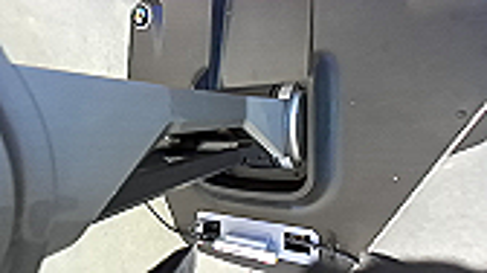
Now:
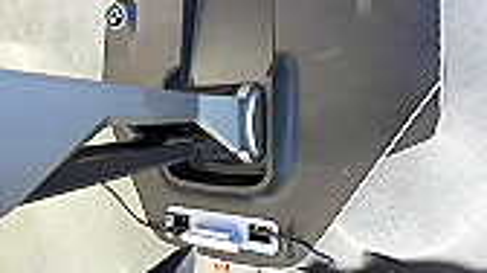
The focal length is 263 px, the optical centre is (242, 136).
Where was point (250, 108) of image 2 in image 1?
[294, 110]
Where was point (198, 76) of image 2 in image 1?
[227, 77]
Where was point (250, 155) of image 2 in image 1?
[291, 160]
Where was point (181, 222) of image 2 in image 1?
[211, 228]
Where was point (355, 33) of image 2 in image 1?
[405, 27]
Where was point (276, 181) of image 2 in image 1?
[317, 188]
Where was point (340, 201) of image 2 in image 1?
[390, 211]
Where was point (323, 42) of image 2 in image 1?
[368, 38]
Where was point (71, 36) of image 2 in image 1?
[92, 38]
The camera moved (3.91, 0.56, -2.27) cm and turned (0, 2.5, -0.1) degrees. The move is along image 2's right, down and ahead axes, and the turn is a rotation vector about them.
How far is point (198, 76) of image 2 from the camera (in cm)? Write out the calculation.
Match in image 1: (227, 77)
Lens distortion: small
With the camera's turn undone = (227, 77) rotated by (0, -2.5, 0.1) degrees = (216, 77)
Shift in x = 216 − 198 = 18 px
Pixels from centre = 216 − 242 = -26 px
Depth = (focal length × move right − pixels from centre × move ahead) ÷ shift = (263 × 3.91 − (-26) × (-2.27)) ÷ 18 = (1028.33 − 59.02) ÷ 18 = 969.31 ÷ 18 = 53.9 cm
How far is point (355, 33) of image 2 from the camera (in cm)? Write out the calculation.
Match in image 1: (405, 27)
Lens distortion: small
With the camera's turn undone = (405, 27) rotated by (0, -2.5, 0.1) degrees = (390, 30)
Shift in x = 390 − 355 = 35 px
Pixels from centre = 390 − 242 = 148 px
Depth = (focal length × move right − pixels from centre × move ahead) ÷ shift = (263 × 3.91 − 148 × (-2.27)) ÷ 35 = (1028.33 − (-335.96)) ÷ 35 = 1364.29 ÷ 35 = 39.0 cm
